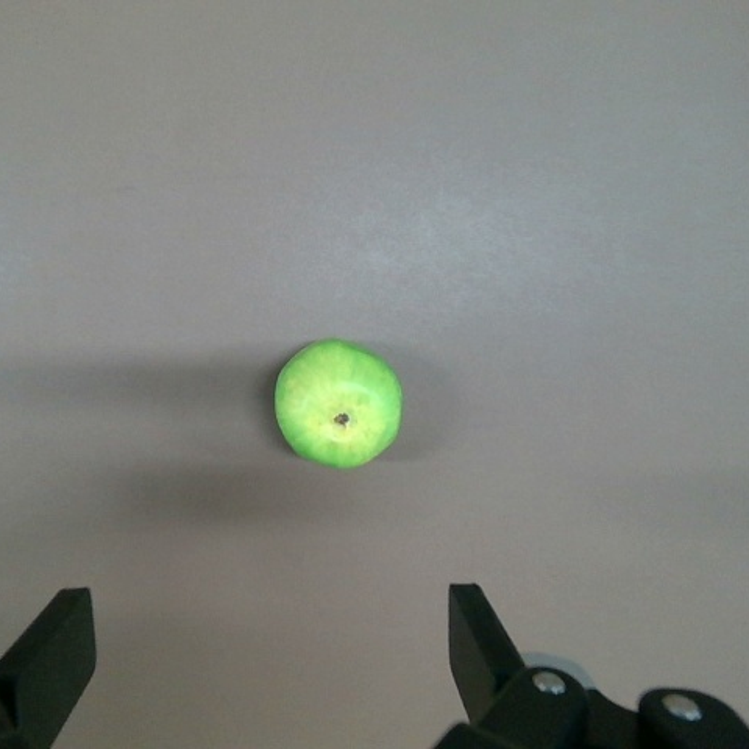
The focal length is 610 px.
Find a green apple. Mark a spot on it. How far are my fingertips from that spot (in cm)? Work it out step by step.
Where the fingertips would meet: pixel (271, 596), depth ~ 16.4 cm
Green apple: pixel (339, 404), depth ~ 33.9 cm
Forward = object depth - fingertip depth = 33.9 - 16.4 = 17.5 cm
Right of the fingertips ~ 2.7 cm
Down from the fingertips ~ -4.4 cm
Distance = sqrt(forward**2 + right**2 + down**2) = sqrt(17.5**2 + 2.7**2 + (-4.4)**2) = 18.2 cm
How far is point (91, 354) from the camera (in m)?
0.41
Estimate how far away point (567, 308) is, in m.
0.39
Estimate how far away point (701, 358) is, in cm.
39.0
